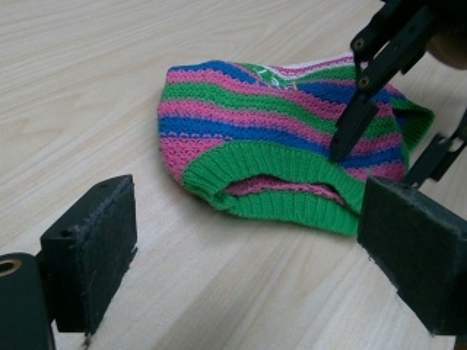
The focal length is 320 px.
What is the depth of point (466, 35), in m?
0.181
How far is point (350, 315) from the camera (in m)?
0.151
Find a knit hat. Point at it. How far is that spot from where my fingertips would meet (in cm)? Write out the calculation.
Where the fingertips would meet: at (247, 196), depth ≈ 11.4 cm
Knit hat: at (276, 137), depth ≈ 19.6 cm
Forward = object depth - fingertip depth = 19.6 - 11.4 = 8.2 cm
Right of the fingertips ≈ 2.5 cm
Down from the fingertips ≈ -3.1 cm
Distance = √(forward² + right² + down²) = √(8.2² + 2.5² + (-3.1)²) = 9.1 cm
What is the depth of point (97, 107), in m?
0.215
